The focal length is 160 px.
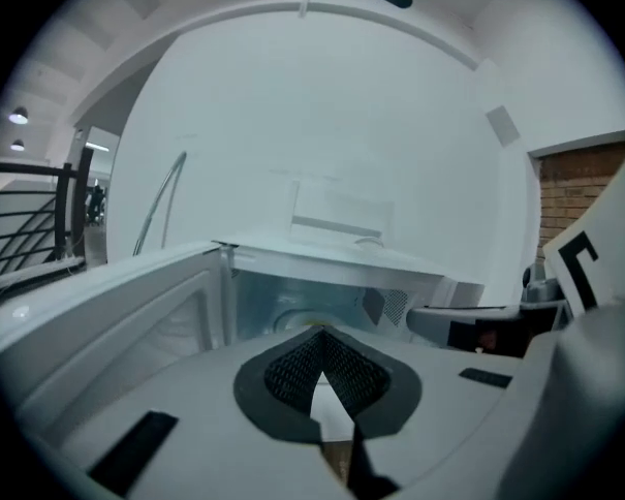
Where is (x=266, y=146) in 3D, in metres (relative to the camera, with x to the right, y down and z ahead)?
(-0.172, -0.377, 0.496)

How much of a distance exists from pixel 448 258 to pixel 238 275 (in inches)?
29.92

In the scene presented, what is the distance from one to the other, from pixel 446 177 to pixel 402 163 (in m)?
0.22

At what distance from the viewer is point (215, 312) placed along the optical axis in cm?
17.7

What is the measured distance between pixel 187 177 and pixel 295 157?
1.486 ft

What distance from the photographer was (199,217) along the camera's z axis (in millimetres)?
526

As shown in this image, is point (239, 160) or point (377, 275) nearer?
point (377, 275)

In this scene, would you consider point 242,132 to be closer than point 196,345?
No

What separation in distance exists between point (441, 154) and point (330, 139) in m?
0.48

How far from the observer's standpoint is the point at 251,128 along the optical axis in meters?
0.49

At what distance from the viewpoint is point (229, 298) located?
0.20m

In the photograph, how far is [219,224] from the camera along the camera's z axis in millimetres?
527

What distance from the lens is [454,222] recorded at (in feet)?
1.68

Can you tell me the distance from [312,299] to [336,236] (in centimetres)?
21.4

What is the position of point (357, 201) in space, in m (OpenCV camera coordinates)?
(0.148, -0.159, 0.486)

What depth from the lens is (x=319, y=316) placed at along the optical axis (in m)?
0.38

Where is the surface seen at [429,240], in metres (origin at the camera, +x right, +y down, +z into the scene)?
(0.459, -0.039, 0.523)

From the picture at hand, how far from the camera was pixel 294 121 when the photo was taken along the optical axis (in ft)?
1.58

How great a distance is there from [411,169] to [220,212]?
734 millimetres

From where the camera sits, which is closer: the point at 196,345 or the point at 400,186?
the point at 196,345

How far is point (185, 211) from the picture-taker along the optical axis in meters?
0.52
